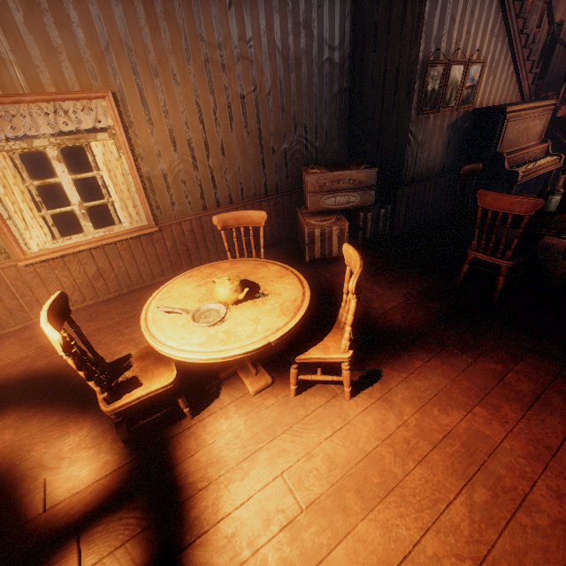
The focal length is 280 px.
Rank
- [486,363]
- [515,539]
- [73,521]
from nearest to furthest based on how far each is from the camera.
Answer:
[515,539] → [73,521] → [486,363]

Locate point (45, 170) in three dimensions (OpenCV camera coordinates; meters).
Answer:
(-11.79, -5.60, 14.05)

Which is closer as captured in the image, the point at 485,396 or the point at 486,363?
the point at 485,396

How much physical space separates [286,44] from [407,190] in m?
2.88

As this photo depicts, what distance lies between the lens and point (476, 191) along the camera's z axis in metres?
5.36

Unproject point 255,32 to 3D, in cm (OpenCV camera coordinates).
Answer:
(-37, -336, 379)

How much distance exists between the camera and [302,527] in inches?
66.8

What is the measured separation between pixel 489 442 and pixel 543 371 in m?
1.00

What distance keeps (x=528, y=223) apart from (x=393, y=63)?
2986 millimetres

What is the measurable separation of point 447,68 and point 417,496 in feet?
17.6

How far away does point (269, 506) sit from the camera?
1.80 meters

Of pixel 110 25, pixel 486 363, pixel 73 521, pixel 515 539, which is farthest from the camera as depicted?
pixel 110 25

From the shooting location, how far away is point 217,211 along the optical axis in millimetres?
4461

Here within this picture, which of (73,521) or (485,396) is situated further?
(485,396)

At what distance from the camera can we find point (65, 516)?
184cm

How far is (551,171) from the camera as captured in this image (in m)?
5.71

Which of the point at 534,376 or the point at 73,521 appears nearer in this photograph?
the point at 73,521

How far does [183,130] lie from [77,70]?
1.18 meters

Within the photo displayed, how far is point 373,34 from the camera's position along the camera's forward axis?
168 inches

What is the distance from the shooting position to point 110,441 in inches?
88.6

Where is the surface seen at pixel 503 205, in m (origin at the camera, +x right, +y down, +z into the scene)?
(2.24, -0.79, 2.88)

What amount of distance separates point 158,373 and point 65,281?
2.58m

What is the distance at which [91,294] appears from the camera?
3938 mm
